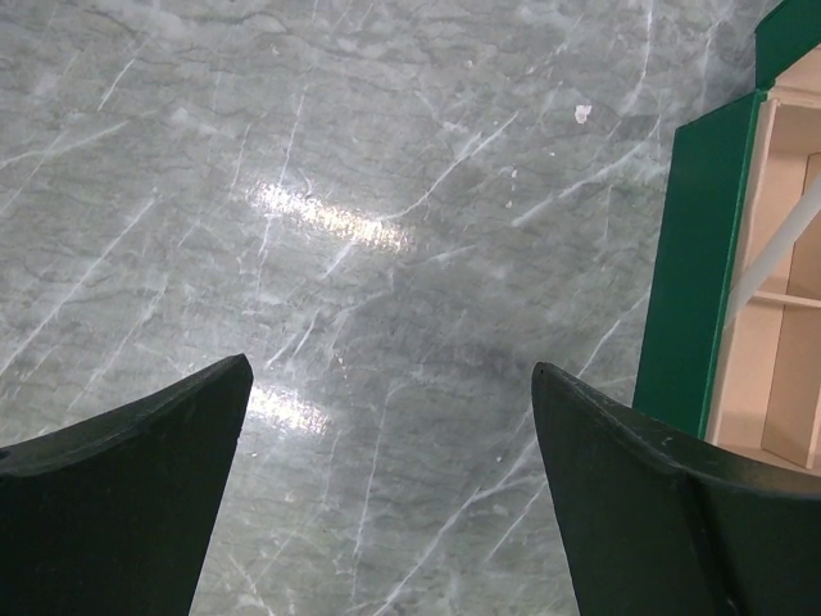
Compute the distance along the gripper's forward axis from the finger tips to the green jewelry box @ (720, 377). 35 millimeters
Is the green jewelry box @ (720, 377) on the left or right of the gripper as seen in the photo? Right
